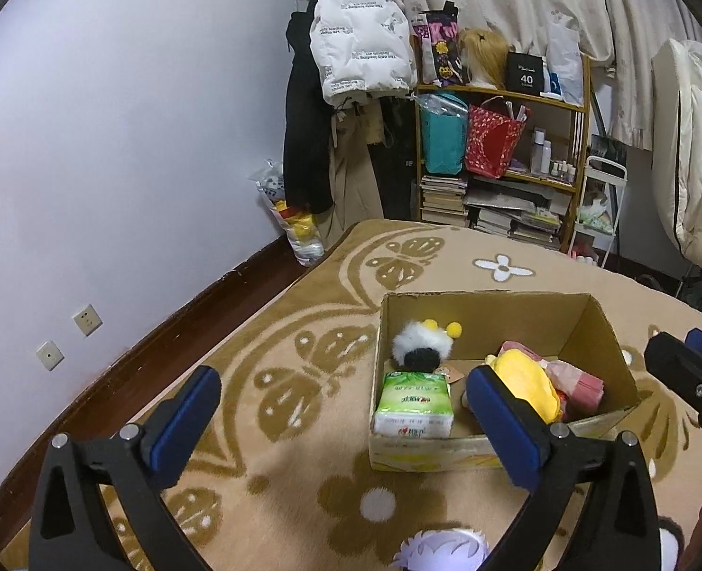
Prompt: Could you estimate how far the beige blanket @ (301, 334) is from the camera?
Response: 0.407 m.

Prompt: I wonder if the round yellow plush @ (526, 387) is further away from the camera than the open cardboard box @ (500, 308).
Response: No.

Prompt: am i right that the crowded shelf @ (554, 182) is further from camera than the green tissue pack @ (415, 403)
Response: Yes.

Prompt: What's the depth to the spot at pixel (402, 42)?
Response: 0.701 m.

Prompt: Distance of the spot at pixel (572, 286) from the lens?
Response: 0.417 m.

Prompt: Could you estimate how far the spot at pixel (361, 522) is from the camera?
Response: 0.198 m.

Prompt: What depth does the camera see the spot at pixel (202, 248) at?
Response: 1.034 m.

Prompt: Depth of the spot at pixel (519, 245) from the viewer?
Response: 0.541 m.

